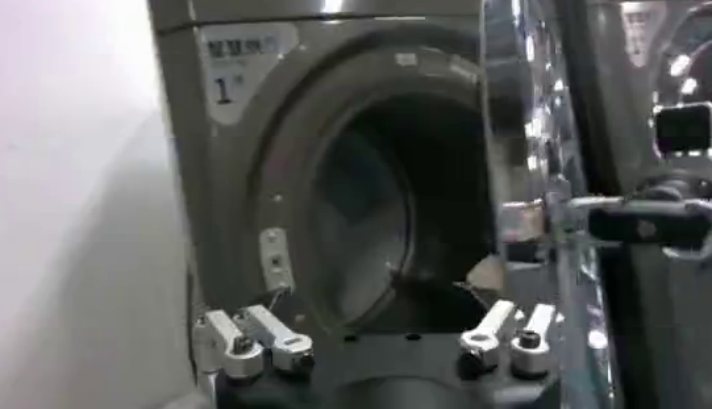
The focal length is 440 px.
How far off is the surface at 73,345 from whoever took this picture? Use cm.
113cm
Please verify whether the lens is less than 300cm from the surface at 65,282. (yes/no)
yes
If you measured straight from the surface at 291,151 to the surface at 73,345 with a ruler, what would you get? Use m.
0.97m
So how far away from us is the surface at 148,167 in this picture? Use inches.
48in
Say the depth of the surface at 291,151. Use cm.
56cm
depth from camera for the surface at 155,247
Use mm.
1229mm
